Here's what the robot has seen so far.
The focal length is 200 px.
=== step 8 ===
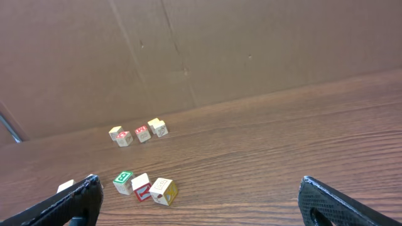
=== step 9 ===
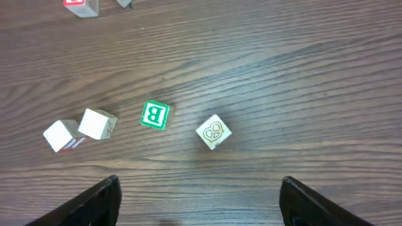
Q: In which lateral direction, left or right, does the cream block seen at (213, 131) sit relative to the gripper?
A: right
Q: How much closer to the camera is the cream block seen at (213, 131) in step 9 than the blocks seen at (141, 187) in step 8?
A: 120 mm
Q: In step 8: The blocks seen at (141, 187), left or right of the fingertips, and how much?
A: left 100 mm
